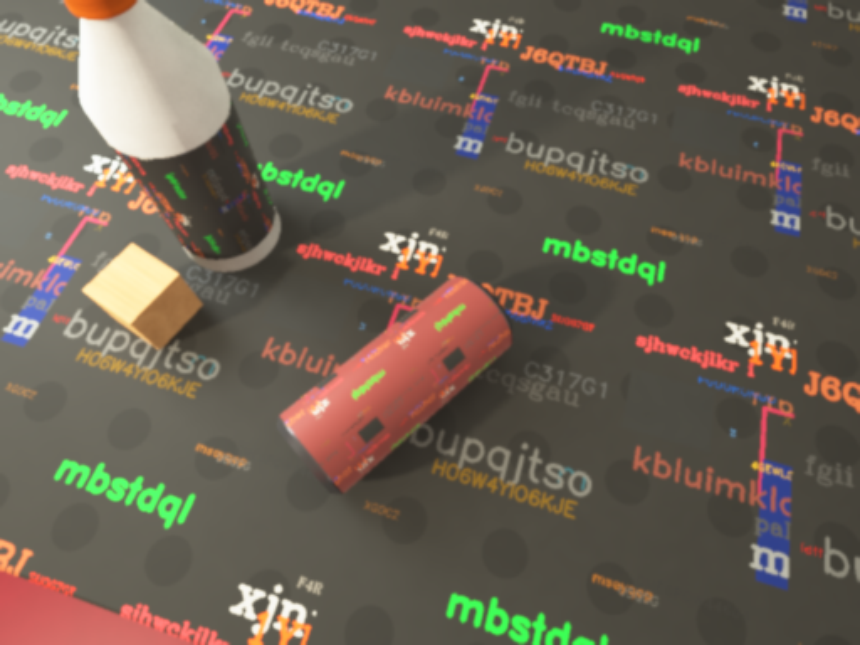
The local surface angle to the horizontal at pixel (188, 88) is 61°.
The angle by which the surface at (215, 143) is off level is 90°.
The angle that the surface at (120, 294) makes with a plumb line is 90°.
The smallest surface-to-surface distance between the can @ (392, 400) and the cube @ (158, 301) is 0.102m.
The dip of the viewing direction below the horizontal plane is 64°.
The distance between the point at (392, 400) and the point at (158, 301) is 0.154m.
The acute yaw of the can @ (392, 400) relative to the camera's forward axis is 48°.
